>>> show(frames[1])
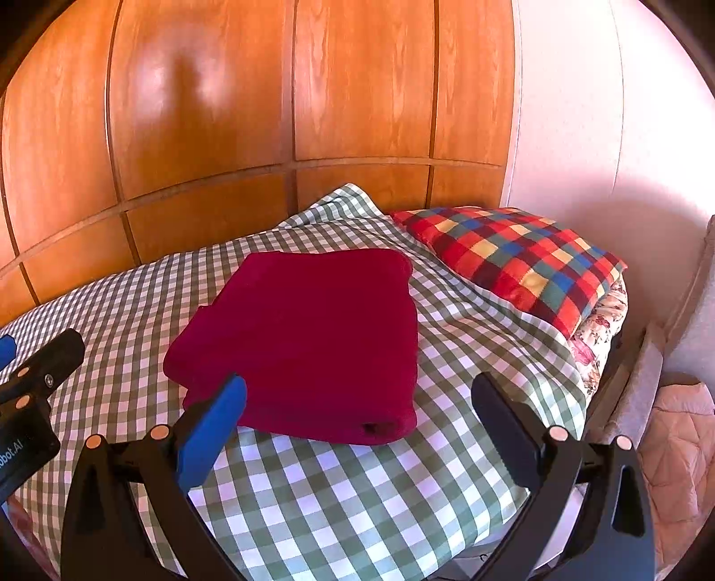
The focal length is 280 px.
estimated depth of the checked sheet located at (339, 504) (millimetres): 144
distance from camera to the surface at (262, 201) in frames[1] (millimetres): 488
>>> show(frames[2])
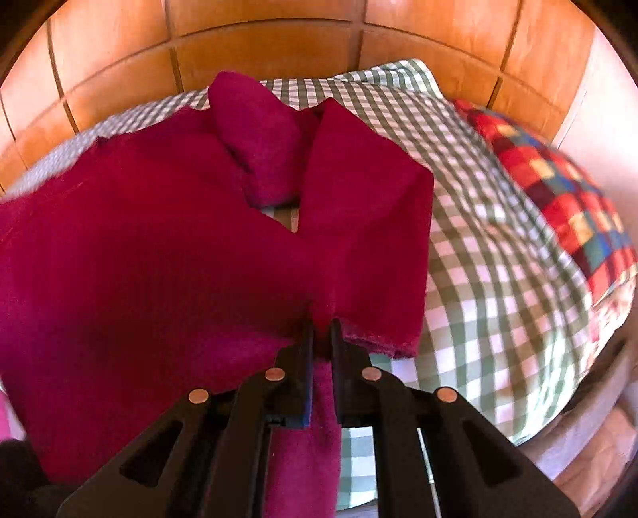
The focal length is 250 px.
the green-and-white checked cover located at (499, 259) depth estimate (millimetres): 191
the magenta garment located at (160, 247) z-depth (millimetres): 136
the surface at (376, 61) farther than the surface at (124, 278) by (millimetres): 250
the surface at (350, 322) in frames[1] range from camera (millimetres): 211
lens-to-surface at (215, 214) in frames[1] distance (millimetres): 466
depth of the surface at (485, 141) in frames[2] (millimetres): 294
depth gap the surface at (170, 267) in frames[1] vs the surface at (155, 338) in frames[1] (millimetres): 133
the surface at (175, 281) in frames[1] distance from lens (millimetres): 369
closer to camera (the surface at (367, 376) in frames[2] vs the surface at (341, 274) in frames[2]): surface at (367, 376) in frames[2]
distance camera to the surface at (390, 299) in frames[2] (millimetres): 147
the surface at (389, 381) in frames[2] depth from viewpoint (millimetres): 69
